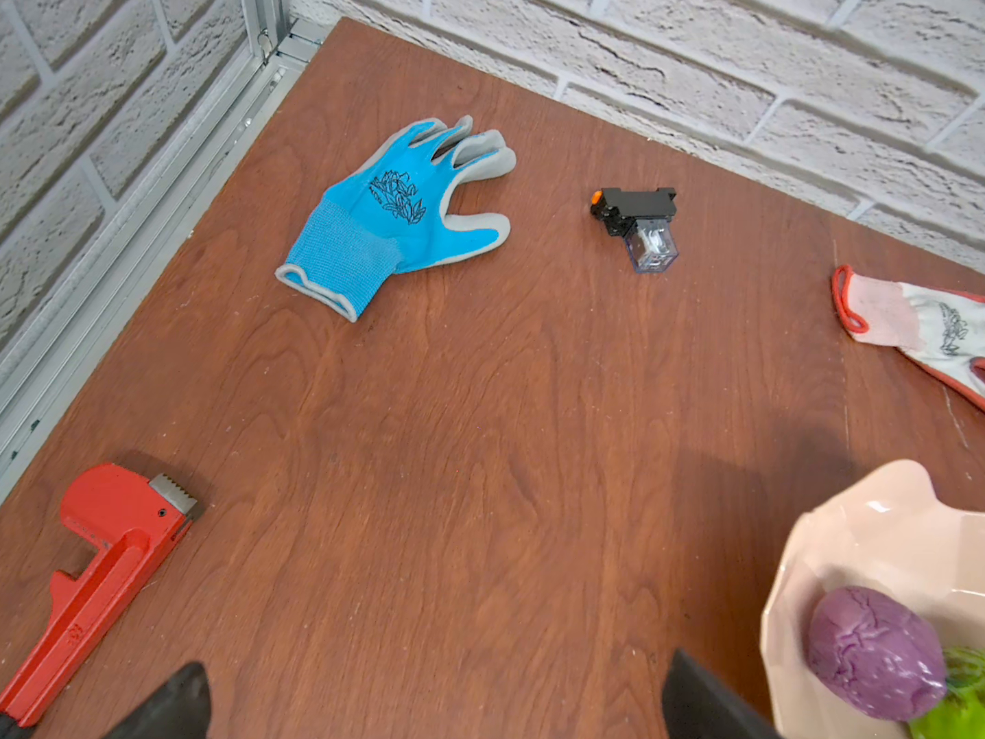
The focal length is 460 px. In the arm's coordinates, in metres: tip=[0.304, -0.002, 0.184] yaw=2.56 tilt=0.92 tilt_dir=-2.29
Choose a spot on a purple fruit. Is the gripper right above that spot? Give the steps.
Purple fruit: at (871, 652)
Spot straight below the gripper: (386, 652)
Offset right in the image ~ 0.250 m
Offset up in the image ~ 0.000 m
Image right, in the arm's axes = (cos(yaw), sin(yaw)) = (cos(2.56), sin(2.56)) = (-0.836, 0.549)
Image up, in the arm's axes = (-sin(yaw), cos(yaw)) = (-0.549, -0.836)
Move = offset right * image right + offset up * image up = 0.250 * (-0.836, 0.549) + 0.000 * (-0.549, -0.836) = (-0.209, 0.137) m
Target = tip + move = (0.304, -0.002) + (-0.209, 0.137) = (0.095, 0.135) m
Distance to move = sqrt((-0.209)**2 + 0.137**2) = 0.250 m
Lined up (within 0.02 m)? 0.250 >= 0.02, so no
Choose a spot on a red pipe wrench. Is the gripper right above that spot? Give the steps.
Red pipe wrench: at (106, 559)
Spot straight below the gripper: (386, 652)
Offset right in the image ~ -0.143 m
Offset up in the image ~ 0.040 m
Image right, in the arm's axes = (cos(yaw), sin(yaw)) = (cos(2.56), sin(2.56)) = (-0.836, 0.549)
Image up, in the arm's axes = (-sin(yaw), cos(yaw)) = (-0.549, -0.836)
Move = offset right * image right + offset up * image up = -0.143 * (-0.836, 0.549) + 0.040 * (-0.549, -0.836) = (0.098, -0.112) m
Target = tip + move = (0.304, -0.002) + (0.098, -0.112) = (0.402, -0.114) m
Distance to move = sqrt(0.098**2 + (-0.112)**2) = 0.149 m
Lined up (within 0.02 m)? 0.149 >= 0.02, so no
